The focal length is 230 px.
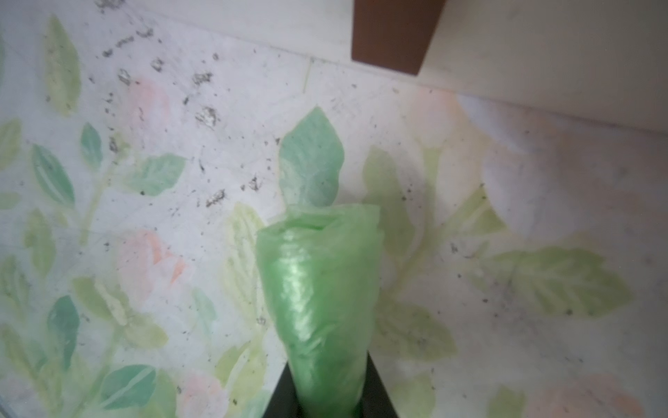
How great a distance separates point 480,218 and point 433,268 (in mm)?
27

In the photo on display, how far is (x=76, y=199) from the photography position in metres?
0.13

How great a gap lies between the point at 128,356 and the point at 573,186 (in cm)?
23.4

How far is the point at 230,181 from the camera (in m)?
0.11

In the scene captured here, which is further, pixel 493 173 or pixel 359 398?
pixel 493 173

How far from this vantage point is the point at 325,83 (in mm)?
99

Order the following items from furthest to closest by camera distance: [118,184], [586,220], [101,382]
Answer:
1. [101,382]
2. [118,184]
3. [586,220]

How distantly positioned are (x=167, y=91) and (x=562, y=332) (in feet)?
0.66

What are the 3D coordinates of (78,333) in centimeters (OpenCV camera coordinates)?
(-15.1, 6.5, 14.1)

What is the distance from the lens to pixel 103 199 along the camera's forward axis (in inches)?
4.92

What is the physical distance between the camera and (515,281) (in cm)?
9.8

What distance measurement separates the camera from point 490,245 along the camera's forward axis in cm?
9.8

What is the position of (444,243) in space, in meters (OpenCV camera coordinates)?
(0.050, 0.010, 0.100)

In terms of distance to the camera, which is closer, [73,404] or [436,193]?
[436,193]

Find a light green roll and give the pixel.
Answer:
(318, 282)

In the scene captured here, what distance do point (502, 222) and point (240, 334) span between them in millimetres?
133

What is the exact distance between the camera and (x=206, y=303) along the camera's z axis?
0.12 meters

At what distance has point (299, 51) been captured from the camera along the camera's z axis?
0.10 m
